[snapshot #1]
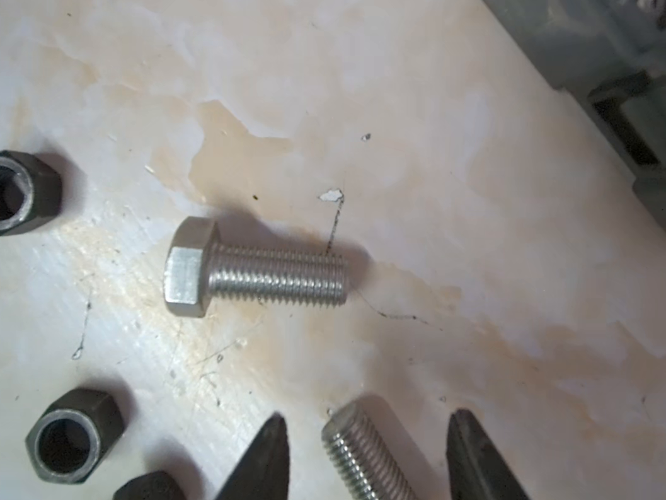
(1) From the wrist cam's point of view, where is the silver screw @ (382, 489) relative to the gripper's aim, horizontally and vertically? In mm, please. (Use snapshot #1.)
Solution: You'd go 5 millimeters right and 39 millimeters down.
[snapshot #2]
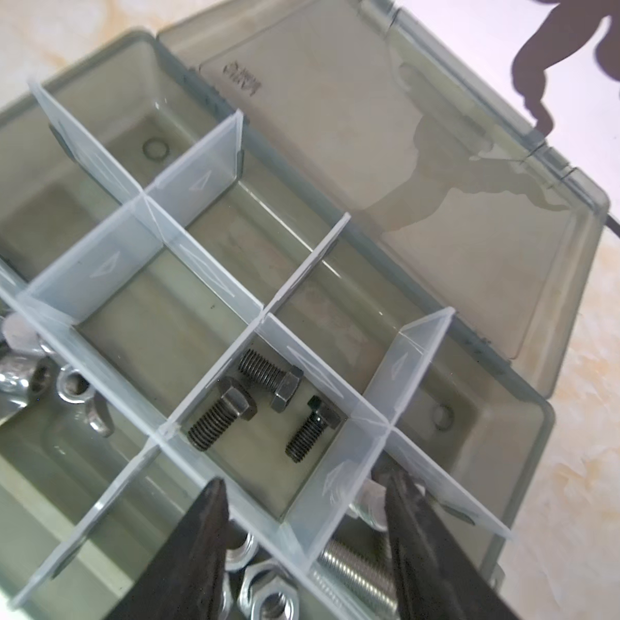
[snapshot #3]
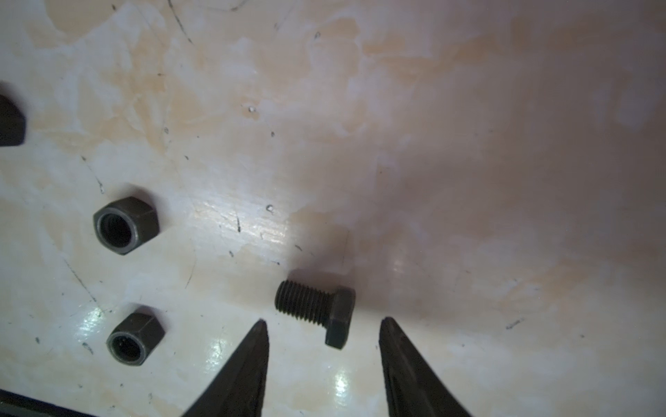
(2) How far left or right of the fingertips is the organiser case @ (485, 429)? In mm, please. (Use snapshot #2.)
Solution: Roughly 112 millimeters right for the organiser case @ (485, 429).
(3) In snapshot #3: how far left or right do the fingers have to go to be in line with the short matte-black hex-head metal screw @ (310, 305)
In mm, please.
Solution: Maybe 5 millimeters left.
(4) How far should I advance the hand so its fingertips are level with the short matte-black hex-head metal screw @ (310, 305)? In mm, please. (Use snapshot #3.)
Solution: Estimated 6 millimeters.
